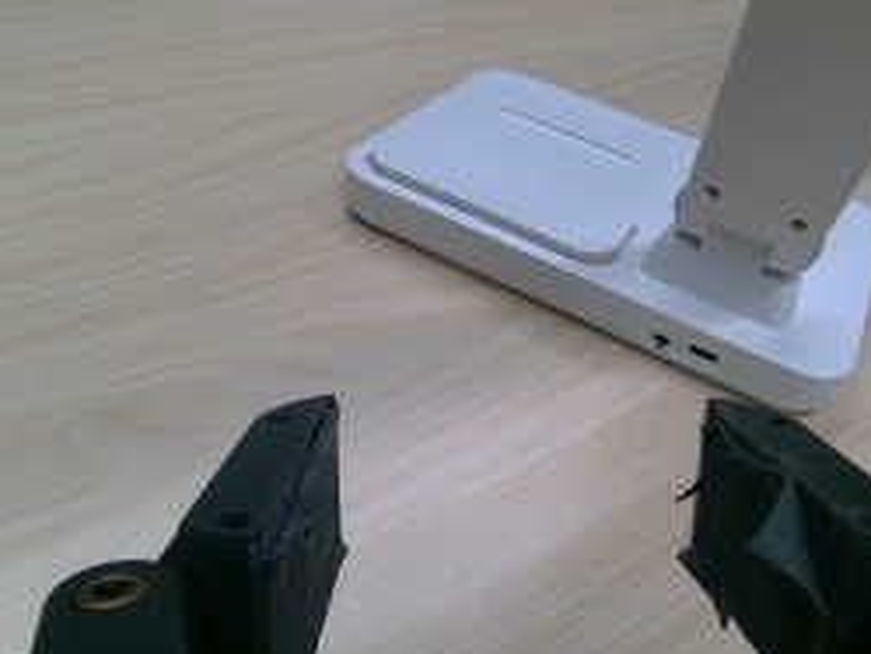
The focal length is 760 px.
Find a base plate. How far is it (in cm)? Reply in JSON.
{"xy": [515, 176], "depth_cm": 25.2}
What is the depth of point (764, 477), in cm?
8.7
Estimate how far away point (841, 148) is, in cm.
17.3
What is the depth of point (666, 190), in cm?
26.9
